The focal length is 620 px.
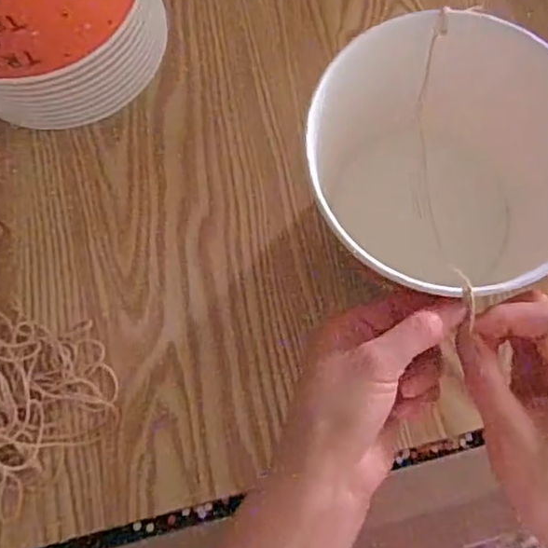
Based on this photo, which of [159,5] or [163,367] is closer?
[163,367]

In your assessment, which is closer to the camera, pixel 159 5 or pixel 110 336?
pixel 110 336

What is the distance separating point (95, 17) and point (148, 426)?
26.8 cm

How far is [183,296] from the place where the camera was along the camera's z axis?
446 mm

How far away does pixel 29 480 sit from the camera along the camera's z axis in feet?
1.40

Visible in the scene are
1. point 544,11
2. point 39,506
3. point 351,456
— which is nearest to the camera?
point 351,456

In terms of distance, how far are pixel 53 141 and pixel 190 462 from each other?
0.25 meters

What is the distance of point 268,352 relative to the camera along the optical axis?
43.5 centimetres

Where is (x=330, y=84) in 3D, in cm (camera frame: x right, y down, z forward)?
(3.2, -10.5, 33.0)

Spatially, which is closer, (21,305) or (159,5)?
(21,305)

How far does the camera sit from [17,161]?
470 millimetres

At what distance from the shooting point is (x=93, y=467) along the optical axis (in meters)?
0.43

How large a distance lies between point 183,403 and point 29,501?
0.358ft

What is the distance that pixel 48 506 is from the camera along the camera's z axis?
1.395 feet

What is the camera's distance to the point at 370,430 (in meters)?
0.30

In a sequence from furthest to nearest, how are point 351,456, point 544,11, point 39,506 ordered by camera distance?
point 544,11 → point 39,506 → point 351,456

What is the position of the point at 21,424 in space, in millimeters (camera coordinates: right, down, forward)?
(-157, 93, 425)

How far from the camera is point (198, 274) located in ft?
1.47

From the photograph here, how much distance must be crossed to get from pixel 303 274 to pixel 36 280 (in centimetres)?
18.5

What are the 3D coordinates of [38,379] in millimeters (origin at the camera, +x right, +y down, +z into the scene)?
(-150, 66, 432)

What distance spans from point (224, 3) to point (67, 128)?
0.16m

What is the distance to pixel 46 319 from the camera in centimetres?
44.5

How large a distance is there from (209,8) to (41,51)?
0.16 meters
